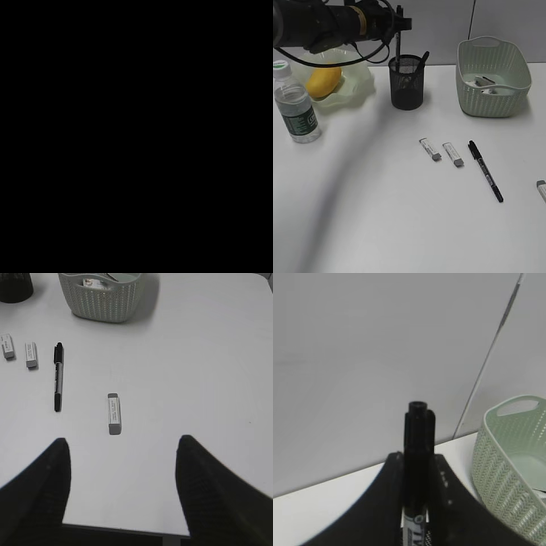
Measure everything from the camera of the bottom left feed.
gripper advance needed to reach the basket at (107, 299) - 40.1 centimeters
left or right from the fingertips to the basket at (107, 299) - left
